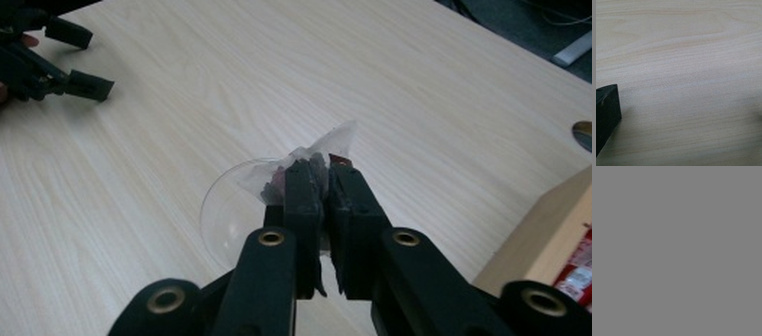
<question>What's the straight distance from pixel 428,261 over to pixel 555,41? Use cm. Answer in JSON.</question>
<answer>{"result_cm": 203.6}</answer>
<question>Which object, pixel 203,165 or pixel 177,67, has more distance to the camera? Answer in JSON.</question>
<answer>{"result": "pixel 177,67"}</answer>
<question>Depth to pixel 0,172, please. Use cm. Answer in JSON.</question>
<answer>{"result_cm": 27.9}</answer>
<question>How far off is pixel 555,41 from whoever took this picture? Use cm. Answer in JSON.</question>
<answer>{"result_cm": 154.6}</answer>
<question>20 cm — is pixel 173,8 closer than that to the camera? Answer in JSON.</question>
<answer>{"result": false}</answer>
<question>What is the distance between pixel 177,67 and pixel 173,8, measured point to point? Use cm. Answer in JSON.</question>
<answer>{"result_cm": 11.8}</answer>
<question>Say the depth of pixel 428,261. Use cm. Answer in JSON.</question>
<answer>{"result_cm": 6.4}</answer>
